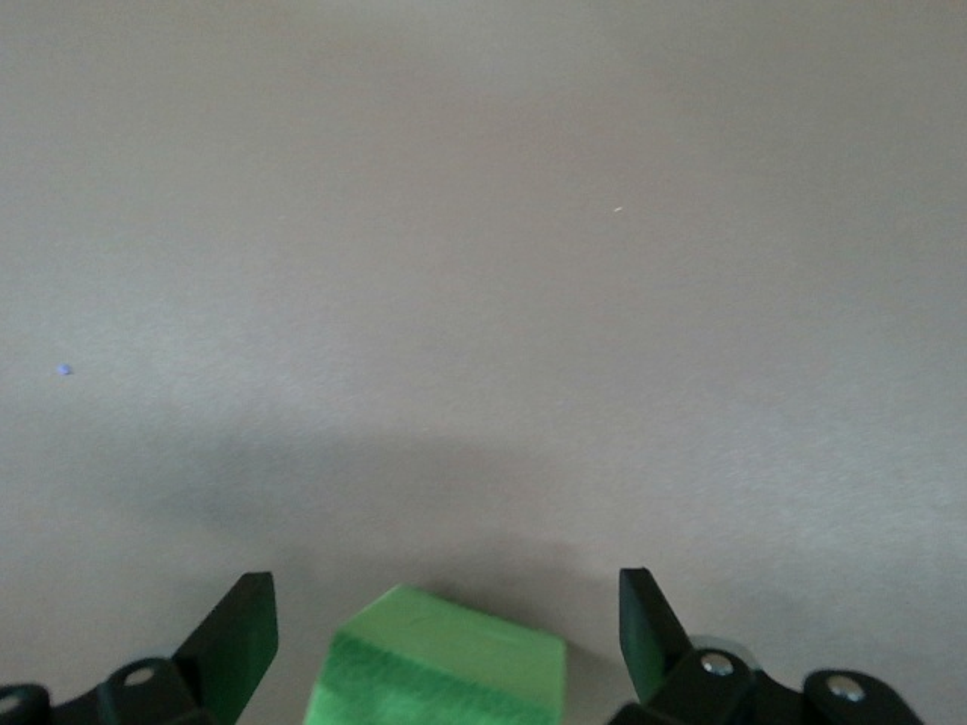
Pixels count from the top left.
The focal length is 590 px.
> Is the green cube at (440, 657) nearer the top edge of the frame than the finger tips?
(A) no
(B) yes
A
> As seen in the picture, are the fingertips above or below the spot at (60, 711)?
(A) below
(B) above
B
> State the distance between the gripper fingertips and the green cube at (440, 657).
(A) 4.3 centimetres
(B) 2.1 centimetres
B
